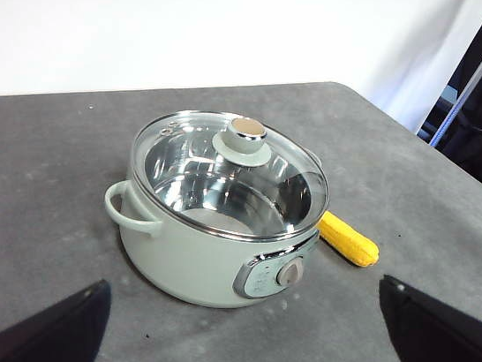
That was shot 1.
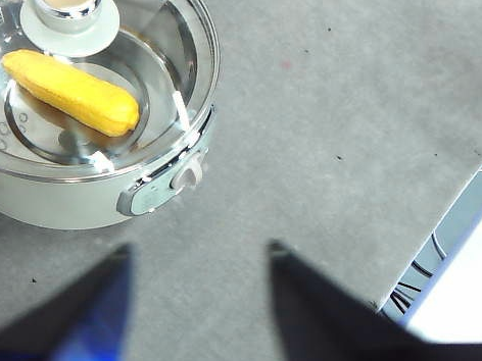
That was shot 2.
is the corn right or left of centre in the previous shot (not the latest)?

right

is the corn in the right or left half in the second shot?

left

